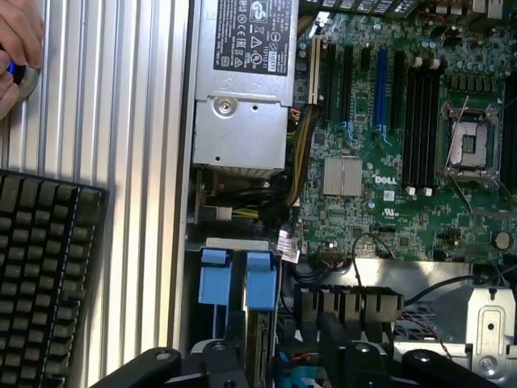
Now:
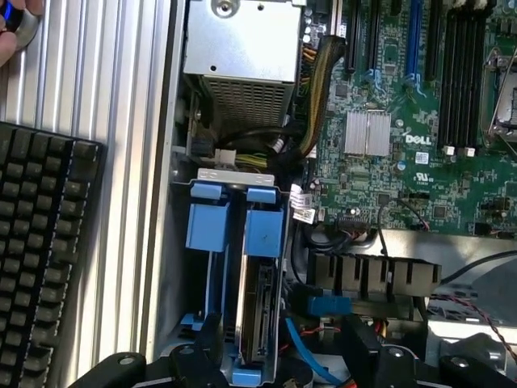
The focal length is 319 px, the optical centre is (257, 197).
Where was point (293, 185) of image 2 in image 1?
[281, 231]
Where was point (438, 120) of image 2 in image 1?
[402, 163]
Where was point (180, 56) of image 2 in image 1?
[190, 149]
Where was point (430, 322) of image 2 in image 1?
[395, 343]
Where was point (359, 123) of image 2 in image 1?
[335, 168]
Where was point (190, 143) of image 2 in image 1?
[197, 213]
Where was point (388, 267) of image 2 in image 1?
[361, 299]
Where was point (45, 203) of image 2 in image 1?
[54, 248]
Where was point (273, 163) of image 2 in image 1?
[264, 215]
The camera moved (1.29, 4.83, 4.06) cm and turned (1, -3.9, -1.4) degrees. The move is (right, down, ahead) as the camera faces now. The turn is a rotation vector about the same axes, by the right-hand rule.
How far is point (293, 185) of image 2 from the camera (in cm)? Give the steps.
Match in image 1: (281, 231)
Lens distortion: small
With the camera's turn undone = (281, 231) rotated by (-1, 3.9, 1.4) degrees = (302, 238)
Disparity in y = 238 - 185 = 53 px
Pixels from centre = 238 - 197 = 41 px
Depth = (focal length × move down - pixels from centre × move ahead) / disparity = (319 × 4.83 - 41 × 4.06) / 53 = (1540.77 - 166.46) / 53 = 1374.31 / 53 = 25.9 cm
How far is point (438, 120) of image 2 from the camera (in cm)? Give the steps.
Match in image 1: (402, 163)
Lens distortion: small
With the camera's turn undone = (402, 163) rotated by (-1, 3.9, 1.4) degrees = (430, 171)
Disparity in y = 171 - 120 = 51 px
Pixels from centre = 171 - 197 = -26 px
Depth = (focal length × move down - pixels from centre × move ahead) / disparity = (319 × 4.83 - (-26) × 4.06) / 51 = (1540.77 - (-105.56)) / 51 = 1646.33 / 51 = 32.3 cm
